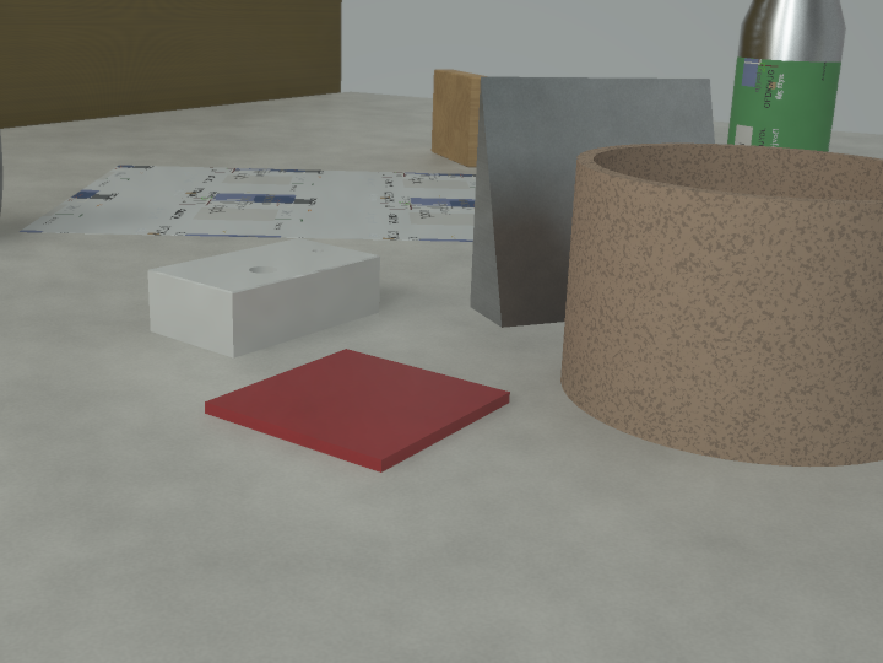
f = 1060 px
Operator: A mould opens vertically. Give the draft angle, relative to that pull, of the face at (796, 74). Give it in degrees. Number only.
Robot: 0
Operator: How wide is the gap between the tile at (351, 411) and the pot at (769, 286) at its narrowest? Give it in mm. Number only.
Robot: 19
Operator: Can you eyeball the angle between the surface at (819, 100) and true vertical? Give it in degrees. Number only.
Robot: 0
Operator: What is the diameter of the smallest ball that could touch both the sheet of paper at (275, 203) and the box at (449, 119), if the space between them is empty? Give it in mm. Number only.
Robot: 30
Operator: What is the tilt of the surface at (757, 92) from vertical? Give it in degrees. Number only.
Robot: 0
